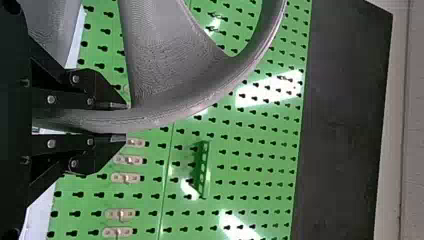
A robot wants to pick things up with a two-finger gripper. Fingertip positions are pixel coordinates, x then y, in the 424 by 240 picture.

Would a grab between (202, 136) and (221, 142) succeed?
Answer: No

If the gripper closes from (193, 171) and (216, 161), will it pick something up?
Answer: Yes

